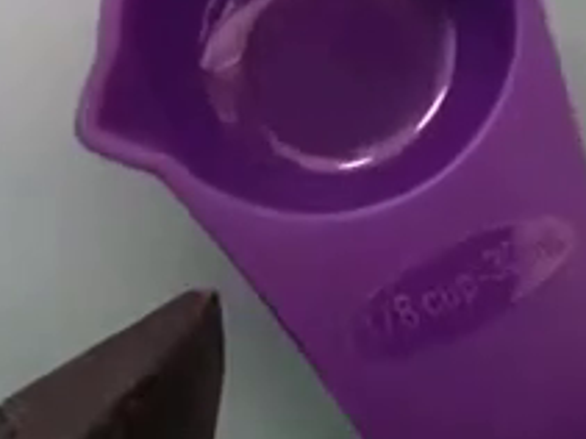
In camera coordinates, the purple cup at column 354, row 81 has a depth of 11 centimetres.
The surface at column 234, row 118 has a depth from the camera of 11 centimetres.
The surface at column 101, row 173 is at a depth of 13 centimetres.
